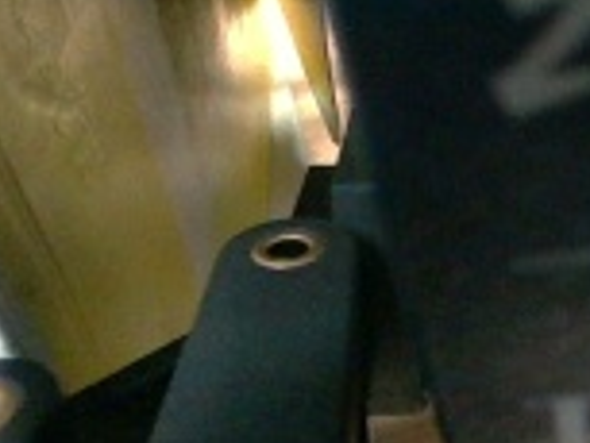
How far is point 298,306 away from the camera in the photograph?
69 mm

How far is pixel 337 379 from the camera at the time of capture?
0.200 ft

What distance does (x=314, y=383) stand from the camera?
6.1cm

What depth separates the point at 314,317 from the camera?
0.067m

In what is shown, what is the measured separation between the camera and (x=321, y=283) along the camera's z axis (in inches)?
2.82
